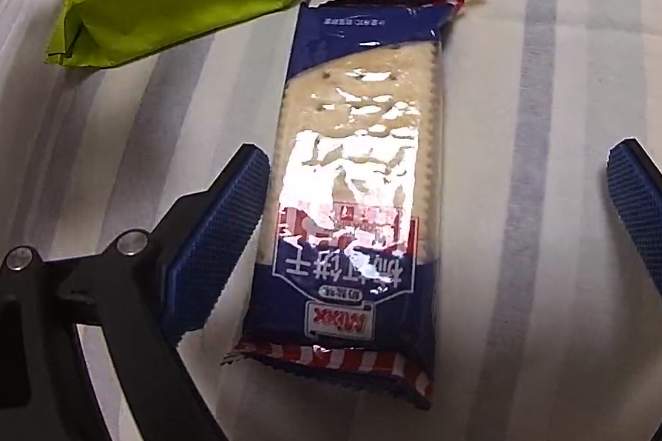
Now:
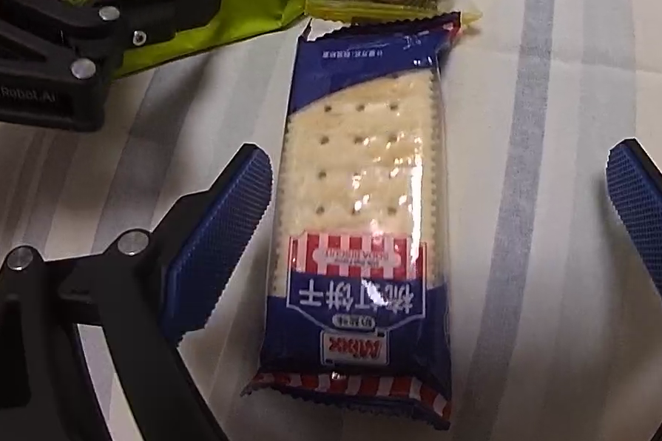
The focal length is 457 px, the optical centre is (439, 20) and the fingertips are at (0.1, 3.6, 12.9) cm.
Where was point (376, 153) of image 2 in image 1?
[372, 123]
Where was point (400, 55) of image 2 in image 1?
[402, 27]
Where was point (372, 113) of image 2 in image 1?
[371, 82]
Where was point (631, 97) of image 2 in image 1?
[639, 60]
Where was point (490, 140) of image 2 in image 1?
[495, 107]
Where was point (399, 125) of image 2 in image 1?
[397, 96]
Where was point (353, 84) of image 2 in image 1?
[354, 53]
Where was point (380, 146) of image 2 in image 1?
[377, 116]
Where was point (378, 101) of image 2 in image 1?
[377, 71]
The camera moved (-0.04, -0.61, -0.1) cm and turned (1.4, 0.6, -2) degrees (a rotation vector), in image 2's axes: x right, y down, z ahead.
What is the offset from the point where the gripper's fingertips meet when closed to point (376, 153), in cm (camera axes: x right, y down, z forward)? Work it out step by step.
Match in image 1: (372, 123)
Lens distortion: too large to triangulate
Depth ~ 11.8 cm
Right of the camera ~ -1.7 cm
Down from the camera ~ 3.6 cm
Offset = (right, down, depth) - fingertips = (-1.7, 3.6, 11.8) - (0.1, 3.6, 12.9) = (-1.8, 0.0, -1.1) cm
Between the fingers? yes
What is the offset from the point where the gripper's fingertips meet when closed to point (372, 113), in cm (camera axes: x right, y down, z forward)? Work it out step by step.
Match in image 1: (371, 82)
Lens distortion: small
With the camera's turn undone = (371, 82) rotated by (-1.4, -0.6, 2) degrees = (364, 91)
Shift in y = 91 - 113 = -22 px
Pixels from centre = 91 - 20 = 71 px
Depth = (focal length * move down - pixels from centre * move ahead) / shift = (457 * (-0.61) - 71 * (-0.1)) / (-22) = (-278.77 - (-7.1)) / (-22) = -271.67 / (-22) = 12.3 cm
Right of the camera = (x - centre x) * depth / focal length = (372 - 439) * 12.3 / 457 = -1.8 cm
Down from the camera = (y - centre y) * depth / focal length = (113 - 20) * 12.3 / 457 = 2.5 cm
Offset = (right, down, depth) - fingertips = (-1.8, 2.5, 12.3) - (0.1, 3.6, 12.9) = (-1.9, -1.1, -0.6) cm
Between the fingers? maybe
